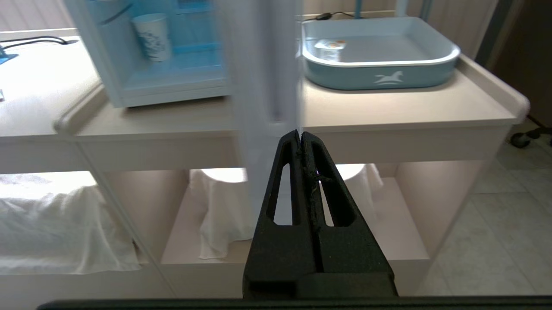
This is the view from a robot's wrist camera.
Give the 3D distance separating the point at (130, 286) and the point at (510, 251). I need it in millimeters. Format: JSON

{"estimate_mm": 1569}

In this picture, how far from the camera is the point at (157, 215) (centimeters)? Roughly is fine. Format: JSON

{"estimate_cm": 85}

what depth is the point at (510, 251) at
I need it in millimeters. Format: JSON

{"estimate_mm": 1246}

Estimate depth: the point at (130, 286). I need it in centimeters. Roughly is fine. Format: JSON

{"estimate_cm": 95}

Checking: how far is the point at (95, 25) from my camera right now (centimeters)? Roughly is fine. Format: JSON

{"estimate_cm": 48}

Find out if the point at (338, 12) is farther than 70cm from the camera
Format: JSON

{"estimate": true}

